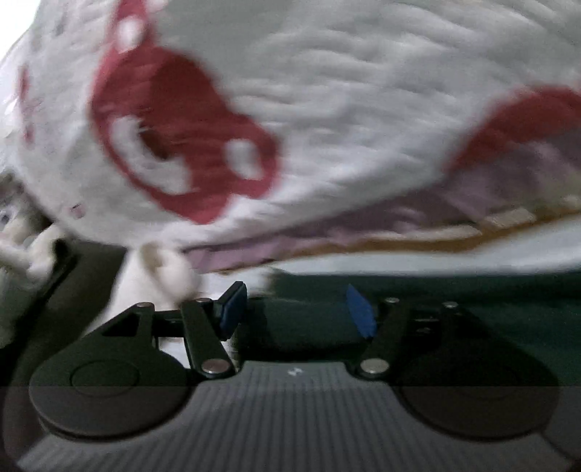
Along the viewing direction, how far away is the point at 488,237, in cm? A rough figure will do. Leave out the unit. 17
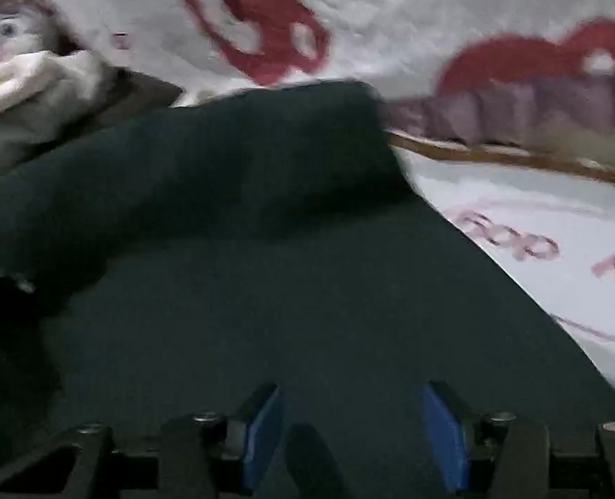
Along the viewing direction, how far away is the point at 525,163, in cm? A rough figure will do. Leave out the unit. 38
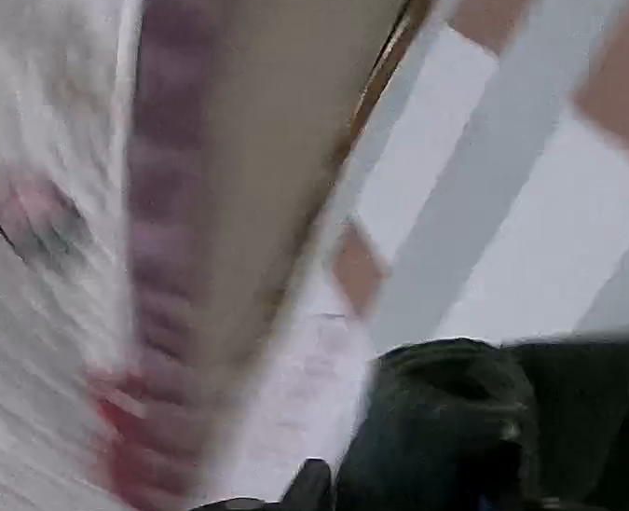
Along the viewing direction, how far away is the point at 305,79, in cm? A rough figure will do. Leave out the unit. 42
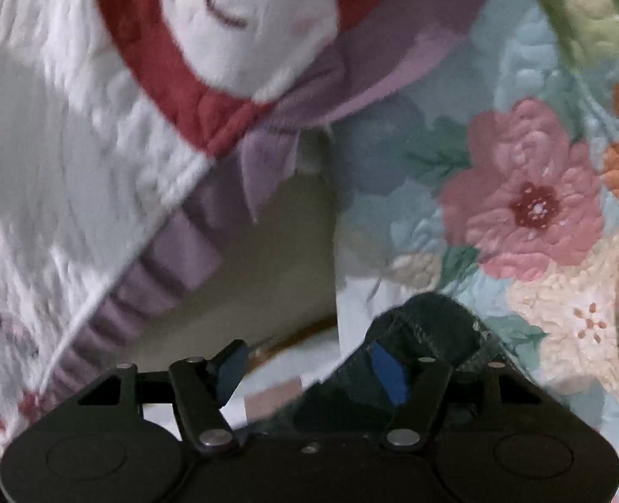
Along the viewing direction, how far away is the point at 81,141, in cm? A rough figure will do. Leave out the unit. 14
